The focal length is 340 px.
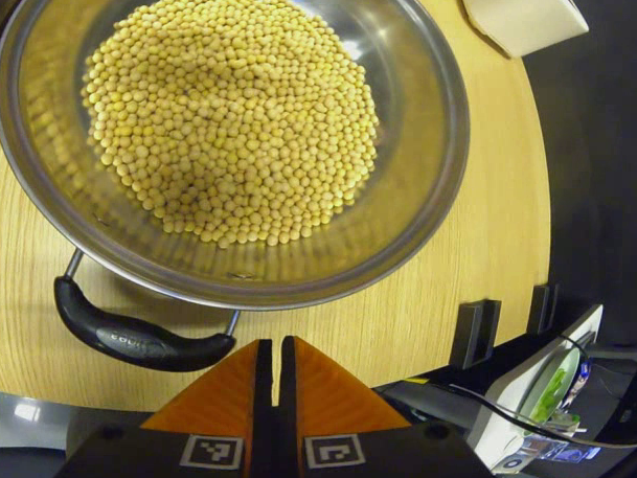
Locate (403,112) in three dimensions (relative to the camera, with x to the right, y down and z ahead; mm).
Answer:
(62, -98, 212)

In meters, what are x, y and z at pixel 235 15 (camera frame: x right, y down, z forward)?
(-0.049, -0.166, 0.166)

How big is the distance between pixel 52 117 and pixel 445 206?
21.2 centimetres

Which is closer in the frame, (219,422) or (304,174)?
(219,422)

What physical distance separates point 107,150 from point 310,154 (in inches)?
4.63

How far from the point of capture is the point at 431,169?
0.192m

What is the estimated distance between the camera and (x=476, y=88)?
305mm

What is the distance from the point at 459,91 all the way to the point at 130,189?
214 mm

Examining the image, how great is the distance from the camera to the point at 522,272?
0.338 meters

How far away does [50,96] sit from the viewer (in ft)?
0.342

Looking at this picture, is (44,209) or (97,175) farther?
(97,175)

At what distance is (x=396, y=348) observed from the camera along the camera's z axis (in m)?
0.242

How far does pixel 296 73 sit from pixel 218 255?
0.140 metres

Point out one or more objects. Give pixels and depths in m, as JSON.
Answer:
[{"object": "wooden table", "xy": [501, 228], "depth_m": 0.311}, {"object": "wide steel pot", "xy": [428, 134], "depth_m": 0.199}]

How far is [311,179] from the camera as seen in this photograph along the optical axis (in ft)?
0.640

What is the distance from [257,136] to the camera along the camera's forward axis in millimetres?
179

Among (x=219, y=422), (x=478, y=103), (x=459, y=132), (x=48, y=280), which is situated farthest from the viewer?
(x=478, y=103)

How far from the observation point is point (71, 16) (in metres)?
0.098
